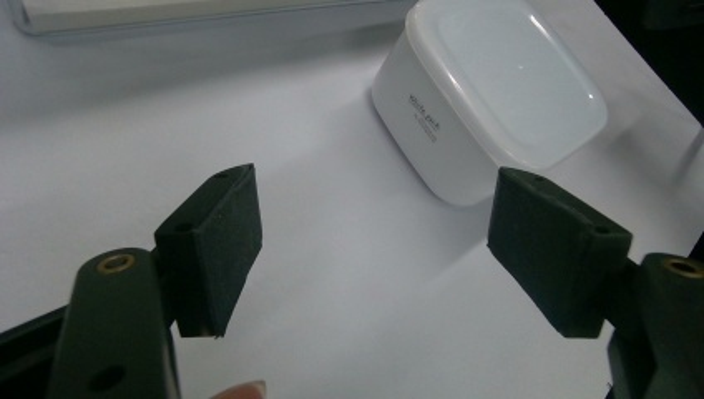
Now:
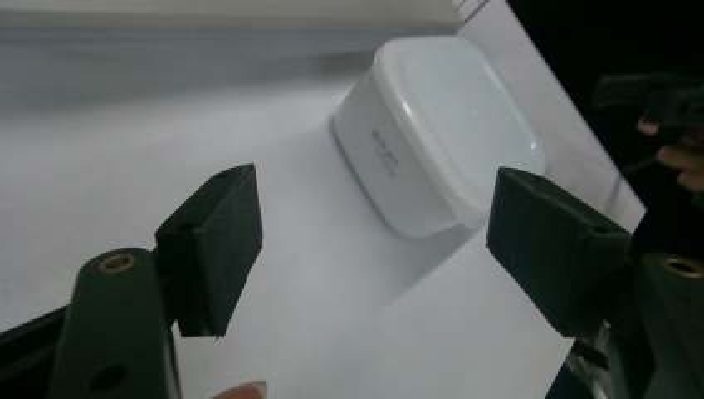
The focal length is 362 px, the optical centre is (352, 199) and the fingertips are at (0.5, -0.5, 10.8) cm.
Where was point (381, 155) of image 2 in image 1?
[420, 120]
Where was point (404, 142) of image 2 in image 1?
[444, 104]
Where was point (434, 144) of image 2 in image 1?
[476, 102]
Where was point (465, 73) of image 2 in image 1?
[508, 26]
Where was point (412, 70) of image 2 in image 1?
[448, 27]
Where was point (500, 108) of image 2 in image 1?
[550, 60]
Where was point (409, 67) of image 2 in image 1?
[444, 24]
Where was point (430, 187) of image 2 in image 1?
[475, 148]
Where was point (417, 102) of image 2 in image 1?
[456, 61]
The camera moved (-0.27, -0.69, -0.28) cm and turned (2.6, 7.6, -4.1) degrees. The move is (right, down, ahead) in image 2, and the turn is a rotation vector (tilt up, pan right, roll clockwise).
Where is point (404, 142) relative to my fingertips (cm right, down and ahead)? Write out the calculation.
Match in image 1: (444, 104)
Lens distortion: small
Without the rotation = (444, 104) rotated by (-2.6, -7.6, 4.1) degrees = (399, 128)
Shift in y = 128 − 142 = -14 px
Pixels from centre = 128 − 199 = -71 px
Depth = (focal length × move down − pixels from centre × move ahead) ÷ shift = (362 × (-0.69) − (-71) × (-0.28)) ÷ (-14) = (-249.78 − 19.88) ÷ (-14) = -269.66 ÷ (-14) = 19.3 cm
Right of the camera = (x − centre x) × depth ÷ focal length = (404 − 352) × 19.3 ÷ 362 = 2.8 cm
Down from the camera = (y − centre y) × depth ÷ focal length = (142 − 199) × 19.3 ÷ 362 = -3.0 cm
From the fingertips = (right, down, depth) − fingertips = (2.8, -3.0, 19.3) − (0.5, -0.5, 10.8) = (2.3, -2.5, 8.5) cm
Is that point where the fingertips would close? no
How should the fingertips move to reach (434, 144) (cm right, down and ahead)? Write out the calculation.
Match in image 1: (476, 102)
Lens distortion: small
Without the rotation = (476, 102) rotated by (-2.6, -7.6, 4.1) degrees = (429, 130)
Shift in y = 130 − 144 = -14 px
Pixels from centre = 130 − 199 = -69 px
Depth = (focal length × move down − pixels from centre × move ahead) ÷ shift = (362 × (-0.69) − (-69) × (-0.28)) ÷ (-14) = (-249.78 − 19.32) ÷ (-14) = -269.1 ÷ (-14) = 19.2 cm
Right of the camera = (x − centre x) × depth ÷ focal length = (434 − 352) × 19.2 ÷ 362 = 4.3 cm
Down from the camera = (y − centre y) × depth ÷ focal length = (144 − 199) × 19.2 ÷ 362 = -2.9 cm
From the fingertips = (right, down, depth) − fingertips = (4.3, -2.9, 19.2) − (0.5, -0.5, 10.8) = (3.8, -2.4, 8.4) cm
Is that point where the fingertips would close? no
